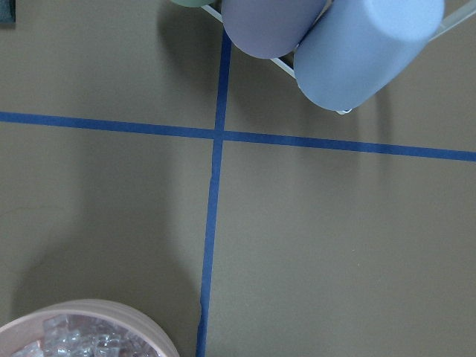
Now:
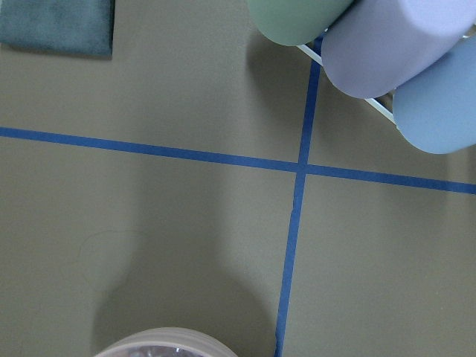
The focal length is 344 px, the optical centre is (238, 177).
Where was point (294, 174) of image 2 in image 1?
[211, 141]
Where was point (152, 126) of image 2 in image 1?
[62, 96]
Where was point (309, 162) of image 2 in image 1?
[225, 128]
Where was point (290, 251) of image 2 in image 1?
[211, 218]
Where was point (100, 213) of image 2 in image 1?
[11, 190]
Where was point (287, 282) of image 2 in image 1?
[209, 250]
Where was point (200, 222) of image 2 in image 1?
[118, 194]
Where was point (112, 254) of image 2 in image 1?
[27, 232]
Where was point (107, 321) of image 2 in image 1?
[26, 302]
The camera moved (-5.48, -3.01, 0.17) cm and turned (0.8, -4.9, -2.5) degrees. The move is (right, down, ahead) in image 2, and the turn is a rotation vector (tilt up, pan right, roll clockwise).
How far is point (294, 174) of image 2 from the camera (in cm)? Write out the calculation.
Same point in image 1: (211, 141)
Lens distortion: small
With the camera's turn undone = (211, 141) rotated by (-0.8, 4.9, 2.5) degrees = (242, 145)
Parallax in x = 242 - 294 = -52 px
Pixels from centre = 242 - 238 = 4 px
Depth = (focal length * move right - pixels from centre * move ahead) / parallax = (344 * (-5.48) - 4 * 0.17) / (-52) = (-1885.12 - 0.68) / (-52) = -1885.8 / (-52) = 36.3 cm
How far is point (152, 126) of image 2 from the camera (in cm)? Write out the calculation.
Same point in image 1: (62, 96)
Lens distortion: small
With the camera's turn undone = (62, 96) rotated by (-0.8, 4.9, 2.5) degrees = (102, 97)
Parallax in x = 102 - 152 = -50 px
Pixels from centre = 102 - 238 = -136 px
Depth = (focal length * move right - pixels from centre * move ahead) / parallax = (344 * (-5.48) - (-136) * 0.17) / (-50) = (-1885.12 - (-23.12)) / (-50) = -1862 / (-50) = 37.2 cm
